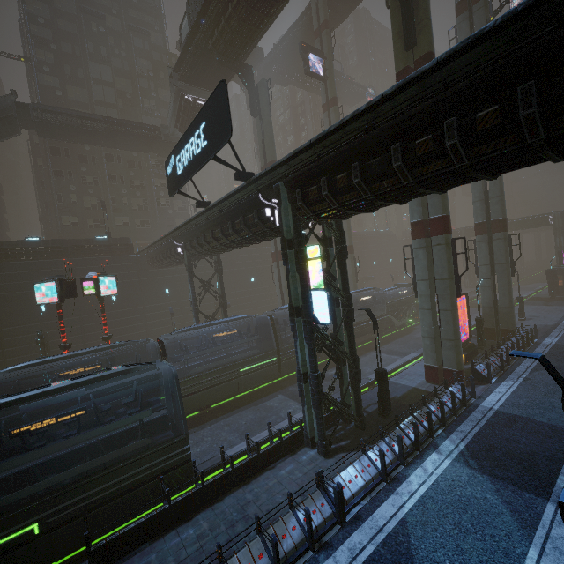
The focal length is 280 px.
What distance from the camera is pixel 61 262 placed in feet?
92.9

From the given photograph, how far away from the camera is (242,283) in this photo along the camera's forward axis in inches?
1603

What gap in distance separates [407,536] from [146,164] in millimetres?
49848

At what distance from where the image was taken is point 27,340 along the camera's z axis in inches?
1048

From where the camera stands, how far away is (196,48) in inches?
1027

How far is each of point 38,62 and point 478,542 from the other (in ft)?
188

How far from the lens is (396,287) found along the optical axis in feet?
112

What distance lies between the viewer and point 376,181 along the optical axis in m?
8.42

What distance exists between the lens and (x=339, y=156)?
877cm

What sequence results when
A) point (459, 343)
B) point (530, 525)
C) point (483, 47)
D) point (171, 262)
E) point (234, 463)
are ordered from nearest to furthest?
point (483, 47), point (530, 525), point (234, 463), point (459, 343), point (171, 262)

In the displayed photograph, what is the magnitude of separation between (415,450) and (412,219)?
1249 centimetres

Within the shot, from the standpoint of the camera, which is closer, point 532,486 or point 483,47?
point 483,47

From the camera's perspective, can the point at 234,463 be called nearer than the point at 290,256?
No

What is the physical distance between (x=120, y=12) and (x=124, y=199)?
28.8 meters

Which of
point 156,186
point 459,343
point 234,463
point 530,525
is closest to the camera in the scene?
point 530,525

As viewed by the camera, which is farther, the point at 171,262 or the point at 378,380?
the point at 171,262

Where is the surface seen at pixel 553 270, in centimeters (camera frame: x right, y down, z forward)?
(3721, -151, 3859)

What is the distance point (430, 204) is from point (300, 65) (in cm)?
4400

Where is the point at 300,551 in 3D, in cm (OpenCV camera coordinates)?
(55, 775, 812)

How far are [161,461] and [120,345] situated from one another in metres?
8.47

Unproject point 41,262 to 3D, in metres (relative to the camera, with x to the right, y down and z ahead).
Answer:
(-23.36, -1.93, 27.44)

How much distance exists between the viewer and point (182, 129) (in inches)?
1313

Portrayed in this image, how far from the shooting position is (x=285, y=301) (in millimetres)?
29453
